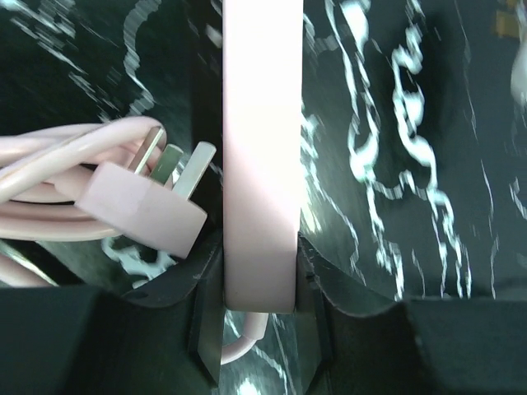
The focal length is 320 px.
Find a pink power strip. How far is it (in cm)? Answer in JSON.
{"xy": [262, 30], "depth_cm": 10.9}
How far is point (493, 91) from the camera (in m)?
0.221
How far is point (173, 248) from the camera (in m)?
0.109
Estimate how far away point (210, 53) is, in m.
0.144
